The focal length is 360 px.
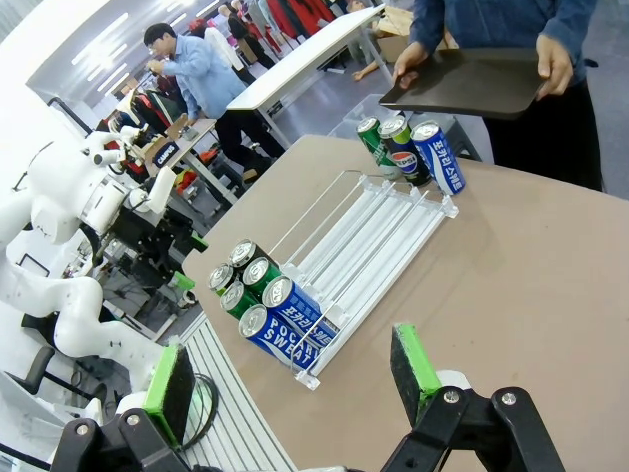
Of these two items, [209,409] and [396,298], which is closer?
[396,298]

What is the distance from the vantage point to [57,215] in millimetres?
479

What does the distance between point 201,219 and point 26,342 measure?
6.072ft

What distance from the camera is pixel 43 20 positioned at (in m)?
2.636

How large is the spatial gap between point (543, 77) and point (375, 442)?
0.642 meters

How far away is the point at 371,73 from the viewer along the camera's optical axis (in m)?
3.508

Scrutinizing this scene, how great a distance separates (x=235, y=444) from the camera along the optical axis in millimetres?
713

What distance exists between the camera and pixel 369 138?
0.693 meters

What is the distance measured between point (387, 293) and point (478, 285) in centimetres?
15.0

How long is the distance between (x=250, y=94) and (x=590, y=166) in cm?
193.7

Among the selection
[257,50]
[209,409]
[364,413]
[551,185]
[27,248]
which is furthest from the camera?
[257,50]

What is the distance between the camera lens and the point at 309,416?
1.649 feet

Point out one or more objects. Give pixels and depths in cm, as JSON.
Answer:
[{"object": "person", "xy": [497, 25], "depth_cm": 63.1}]

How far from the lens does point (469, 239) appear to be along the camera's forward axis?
54.3cm

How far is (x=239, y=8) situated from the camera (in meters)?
4.090

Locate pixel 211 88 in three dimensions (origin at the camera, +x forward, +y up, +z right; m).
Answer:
(2.322, 1.029, -0.717)

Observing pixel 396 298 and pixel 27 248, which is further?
pixel 27 248

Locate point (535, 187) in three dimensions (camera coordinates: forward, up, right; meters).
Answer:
(0.523, 0.082, 0.367)
